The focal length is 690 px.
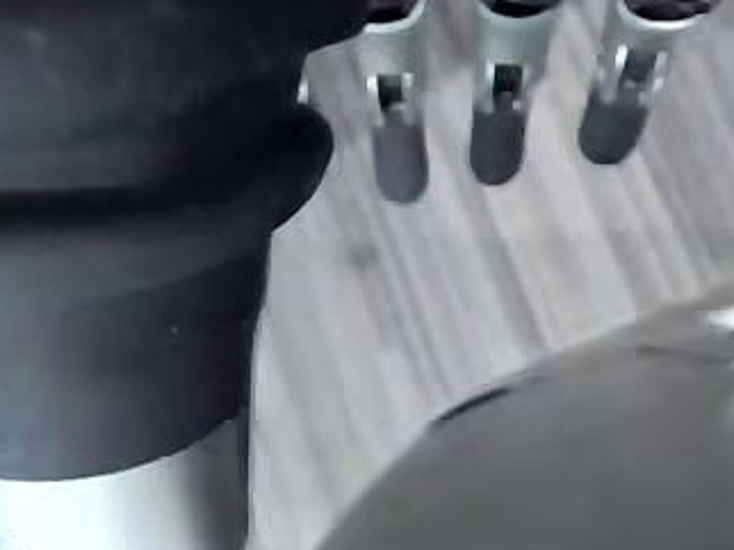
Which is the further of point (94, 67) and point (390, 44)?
point (390, 44)

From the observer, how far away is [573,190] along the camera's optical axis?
0.614 meters

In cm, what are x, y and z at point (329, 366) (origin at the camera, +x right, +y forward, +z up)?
(-3.8, 72.9, -9.6)

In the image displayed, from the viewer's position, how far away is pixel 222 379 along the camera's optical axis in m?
0.069

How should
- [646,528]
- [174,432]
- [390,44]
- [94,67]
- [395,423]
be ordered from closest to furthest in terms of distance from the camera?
[94,67]
[174,432]
[646,528]
[390,44]
[395,423]

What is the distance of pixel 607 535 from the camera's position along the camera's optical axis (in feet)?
0.339

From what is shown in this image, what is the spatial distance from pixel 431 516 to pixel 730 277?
1.654 feet

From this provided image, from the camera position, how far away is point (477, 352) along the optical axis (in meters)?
0.644

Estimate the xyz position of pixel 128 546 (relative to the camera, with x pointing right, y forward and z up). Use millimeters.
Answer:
(-22, 69, -26)

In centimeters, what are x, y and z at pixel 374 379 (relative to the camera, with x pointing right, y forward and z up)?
(0.9, 70.0, -10.6)

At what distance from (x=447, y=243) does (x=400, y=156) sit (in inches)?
19.83

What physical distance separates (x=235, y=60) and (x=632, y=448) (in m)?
0.105

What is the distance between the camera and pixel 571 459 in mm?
126

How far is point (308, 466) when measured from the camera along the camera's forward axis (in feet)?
2.390

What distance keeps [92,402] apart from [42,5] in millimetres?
32

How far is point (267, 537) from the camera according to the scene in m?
0.745

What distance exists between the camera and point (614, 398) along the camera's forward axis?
143 millimetres

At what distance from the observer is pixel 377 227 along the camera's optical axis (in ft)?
2.361

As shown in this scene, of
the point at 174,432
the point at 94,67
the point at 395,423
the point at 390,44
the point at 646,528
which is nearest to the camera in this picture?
the point at 94,67

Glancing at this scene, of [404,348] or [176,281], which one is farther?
[404,348]

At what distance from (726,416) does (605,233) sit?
0.485m

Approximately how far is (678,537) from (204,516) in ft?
0.229
